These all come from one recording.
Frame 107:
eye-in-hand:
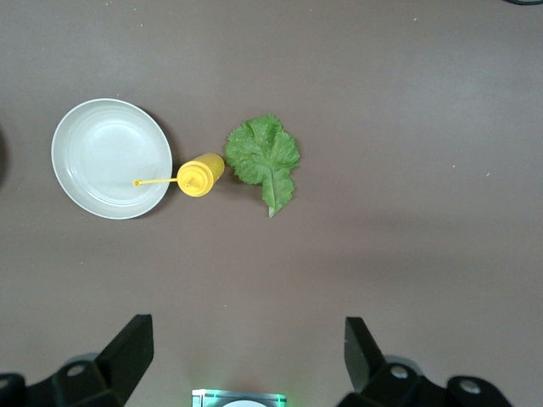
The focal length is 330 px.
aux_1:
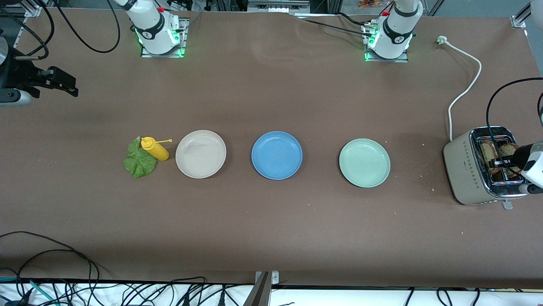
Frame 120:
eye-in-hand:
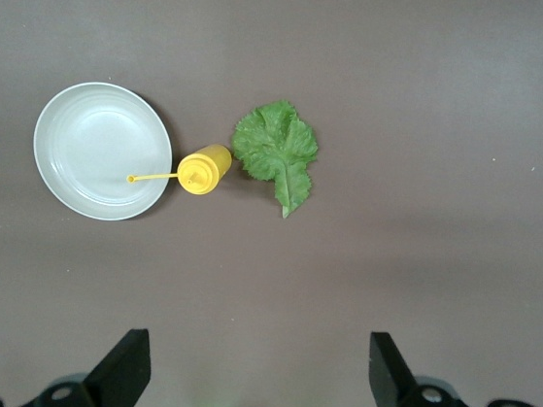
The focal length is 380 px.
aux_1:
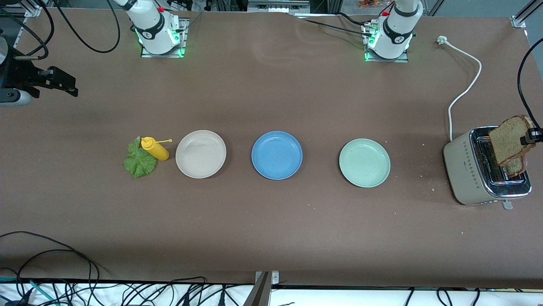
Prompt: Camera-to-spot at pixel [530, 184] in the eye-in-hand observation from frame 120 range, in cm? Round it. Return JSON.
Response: {"estimate_cm": 57}

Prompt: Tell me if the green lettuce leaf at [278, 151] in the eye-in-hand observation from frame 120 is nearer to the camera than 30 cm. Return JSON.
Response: {"estimate": false}

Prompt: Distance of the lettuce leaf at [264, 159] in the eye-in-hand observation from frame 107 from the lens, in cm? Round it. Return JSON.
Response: {"estimate_cm": 55}

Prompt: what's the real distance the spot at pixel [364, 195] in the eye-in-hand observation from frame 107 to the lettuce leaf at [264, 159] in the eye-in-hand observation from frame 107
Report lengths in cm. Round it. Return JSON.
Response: {"estimate_cm": 19}

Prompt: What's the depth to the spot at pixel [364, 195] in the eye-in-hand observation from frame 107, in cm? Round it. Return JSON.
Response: {"estimate_cm": 58}

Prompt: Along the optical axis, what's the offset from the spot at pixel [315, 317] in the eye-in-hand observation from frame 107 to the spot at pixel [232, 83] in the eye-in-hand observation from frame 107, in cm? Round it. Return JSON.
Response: {"estimate_cm": -10}

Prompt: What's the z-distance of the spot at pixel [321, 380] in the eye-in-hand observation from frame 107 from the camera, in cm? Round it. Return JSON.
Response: {"estimate_cm": 68}

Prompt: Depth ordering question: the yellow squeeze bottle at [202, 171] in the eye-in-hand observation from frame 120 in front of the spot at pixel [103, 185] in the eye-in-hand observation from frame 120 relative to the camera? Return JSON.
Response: {"estimate": true}

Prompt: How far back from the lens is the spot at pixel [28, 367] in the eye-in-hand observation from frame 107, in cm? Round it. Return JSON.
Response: {"estimate_cm": 66}

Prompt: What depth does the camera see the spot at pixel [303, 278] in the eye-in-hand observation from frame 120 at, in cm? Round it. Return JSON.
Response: {"estimate_cm": 61}

